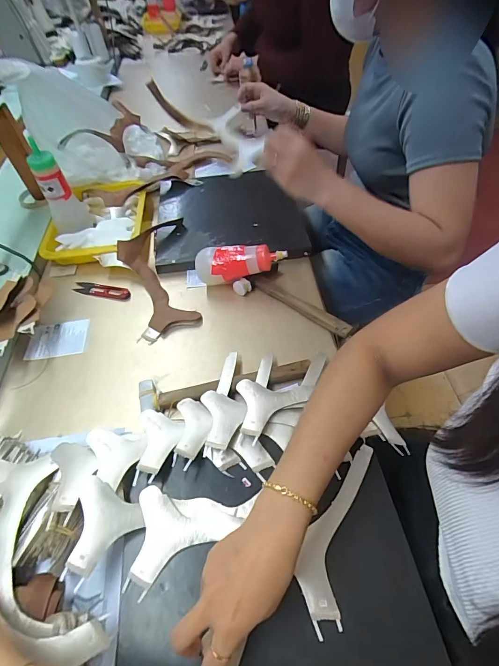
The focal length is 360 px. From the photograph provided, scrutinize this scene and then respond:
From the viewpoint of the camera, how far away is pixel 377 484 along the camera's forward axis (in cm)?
42.2

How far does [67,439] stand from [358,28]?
748mm

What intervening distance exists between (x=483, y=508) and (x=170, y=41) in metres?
2.053

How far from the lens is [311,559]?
37.8 cm

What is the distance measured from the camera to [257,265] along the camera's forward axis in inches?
24.59

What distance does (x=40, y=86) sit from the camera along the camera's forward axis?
0.675m

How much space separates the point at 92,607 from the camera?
38.3 cm

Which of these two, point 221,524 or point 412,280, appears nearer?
point 221,524

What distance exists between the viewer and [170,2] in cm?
175.4

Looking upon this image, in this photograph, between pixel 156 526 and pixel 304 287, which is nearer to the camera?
pixel 156 526

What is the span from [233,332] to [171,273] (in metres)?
0.186

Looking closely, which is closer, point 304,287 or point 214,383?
point 214,383

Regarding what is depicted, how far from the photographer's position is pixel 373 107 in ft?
2.079

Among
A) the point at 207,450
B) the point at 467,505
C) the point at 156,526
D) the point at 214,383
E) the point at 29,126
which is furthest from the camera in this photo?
the point at 29,126

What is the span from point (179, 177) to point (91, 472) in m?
0.661

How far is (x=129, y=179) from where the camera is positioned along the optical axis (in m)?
0.847

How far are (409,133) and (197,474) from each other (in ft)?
1.848

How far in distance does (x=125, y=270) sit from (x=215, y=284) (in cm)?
18.2

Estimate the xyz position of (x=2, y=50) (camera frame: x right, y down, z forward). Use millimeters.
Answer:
(-925, -1055, 1349)

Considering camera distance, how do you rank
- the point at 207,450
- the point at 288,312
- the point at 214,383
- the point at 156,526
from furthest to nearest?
the point at 288,312, the point at 214,383, the point at 207,450, the point at 156,526

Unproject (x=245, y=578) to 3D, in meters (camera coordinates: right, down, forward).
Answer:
(-0.004, 0.207, 0.305)

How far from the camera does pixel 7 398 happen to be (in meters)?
0.551

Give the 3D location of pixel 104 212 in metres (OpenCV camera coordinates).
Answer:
(-0.325, -0.269, 0.810)
